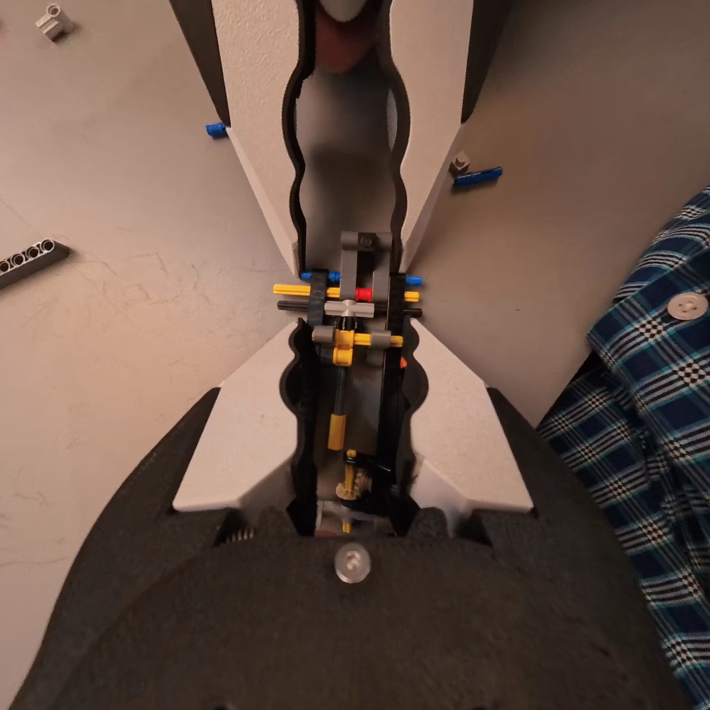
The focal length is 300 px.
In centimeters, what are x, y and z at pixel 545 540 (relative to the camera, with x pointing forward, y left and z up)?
(5.6, -3.6, -3.5)

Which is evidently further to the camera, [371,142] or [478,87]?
[371,142]

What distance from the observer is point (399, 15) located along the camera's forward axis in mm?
87

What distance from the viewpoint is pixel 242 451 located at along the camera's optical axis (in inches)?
2.85

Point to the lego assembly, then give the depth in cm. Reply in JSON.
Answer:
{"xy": [355, 338], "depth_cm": 13.0}

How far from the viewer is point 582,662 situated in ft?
0.13

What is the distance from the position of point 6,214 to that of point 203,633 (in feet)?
0.77

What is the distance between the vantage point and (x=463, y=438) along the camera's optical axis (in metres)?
0.08

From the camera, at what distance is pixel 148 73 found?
165mm

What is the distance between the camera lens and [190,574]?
1.87 inches

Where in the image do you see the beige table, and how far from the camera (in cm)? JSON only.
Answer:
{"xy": [134, 192], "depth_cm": 16.0}

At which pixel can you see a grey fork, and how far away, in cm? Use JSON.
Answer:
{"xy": [349, 270], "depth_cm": 14.5}

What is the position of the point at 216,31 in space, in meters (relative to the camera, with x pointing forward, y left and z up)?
(0.088, 0.041, 0.095)

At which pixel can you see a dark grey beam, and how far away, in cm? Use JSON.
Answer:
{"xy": [30, 261], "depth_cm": 15.0}

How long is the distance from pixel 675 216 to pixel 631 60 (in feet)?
0.30

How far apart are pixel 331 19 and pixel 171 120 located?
0.335ft

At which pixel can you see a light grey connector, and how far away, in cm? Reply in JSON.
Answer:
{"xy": [56, 23], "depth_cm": 16.1}

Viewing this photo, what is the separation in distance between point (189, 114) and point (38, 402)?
0.17m

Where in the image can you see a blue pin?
(215, 129)

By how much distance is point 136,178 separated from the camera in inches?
6.33

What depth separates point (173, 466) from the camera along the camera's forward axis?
0.225 feet

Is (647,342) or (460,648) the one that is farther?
(647,342)
